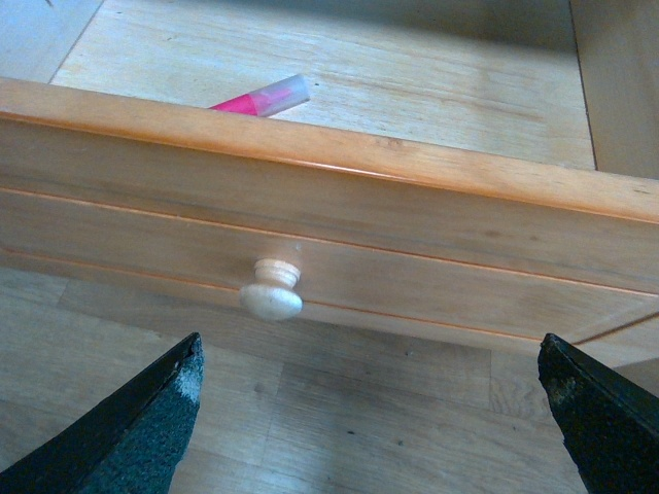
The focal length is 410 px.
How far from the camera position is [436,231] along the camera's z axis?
121mm

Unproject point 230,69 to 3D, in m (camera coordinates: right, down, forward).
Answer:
(-0.064, -0.117, 0.260)

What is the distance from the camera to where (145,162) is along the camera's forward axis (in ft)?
0.370

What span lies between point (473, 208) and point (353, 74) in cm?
18.9

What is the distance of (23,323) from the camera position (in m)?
0.486

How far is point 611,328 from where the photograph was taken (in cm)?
16.8

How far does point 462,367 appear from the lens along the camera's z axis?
1.586 ft

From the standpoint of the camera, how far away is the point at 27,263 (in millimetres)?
217

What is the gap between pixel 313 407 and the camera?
0.459 metres

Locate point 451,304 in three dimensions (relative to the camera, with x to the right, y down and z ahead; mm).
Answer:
(50, 22, 170)

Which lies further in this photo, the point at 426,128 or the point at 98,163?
the point at 426,128

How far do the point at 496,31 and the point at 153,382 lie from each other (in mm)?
316

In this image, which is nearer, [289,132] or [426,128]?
[289,132]

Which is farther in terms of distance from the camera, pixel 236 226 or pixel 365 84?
pixel 365 84

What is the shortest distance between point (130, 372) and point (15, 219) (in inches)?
13.98

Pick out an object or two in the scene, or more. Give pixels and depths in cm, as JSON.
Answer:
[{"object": "pink marker", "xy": [264, 100], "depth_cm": 24.3}, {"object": "drawer", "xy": [340, 221], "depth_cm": 12.5}]

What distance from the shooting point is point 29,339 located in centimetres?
47.8
